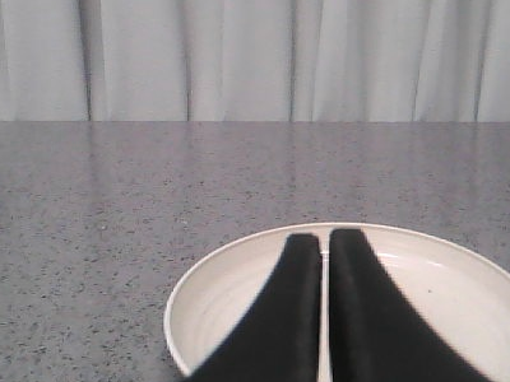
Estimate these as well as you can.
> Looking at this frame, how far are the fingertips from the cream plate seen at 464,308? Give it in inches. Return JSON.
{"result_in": 10.5}
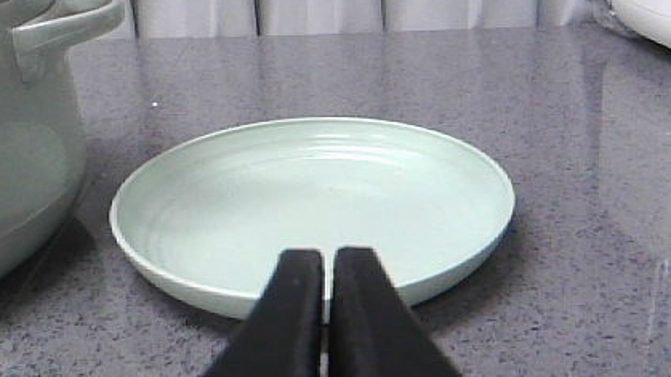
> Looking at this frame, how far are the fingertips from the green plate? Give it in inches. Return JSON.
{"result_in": 12.7}
